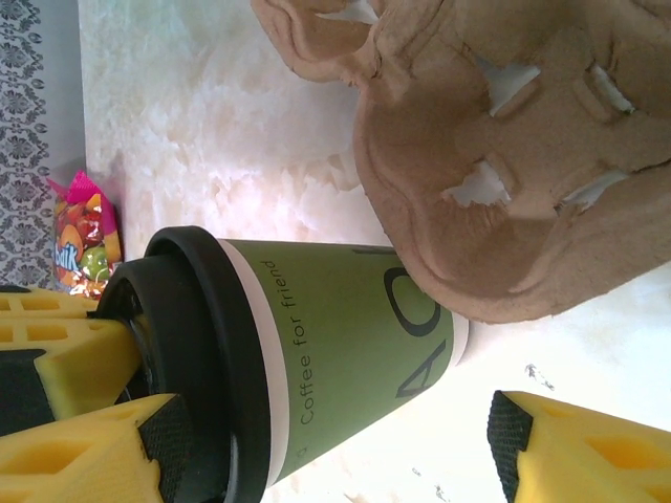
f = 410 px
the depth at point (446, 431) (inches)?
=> 7.5 in
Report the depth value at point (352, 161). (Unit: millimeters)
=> 218 mm
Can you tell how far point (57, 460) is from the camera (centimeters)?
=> 7.2 cm
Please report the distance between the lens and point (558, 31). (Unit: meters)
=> 0.141 m
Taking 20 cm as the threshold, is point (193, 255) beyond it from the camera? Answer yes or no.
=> no
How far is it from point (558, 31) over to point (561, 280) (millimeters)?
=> 92 mm
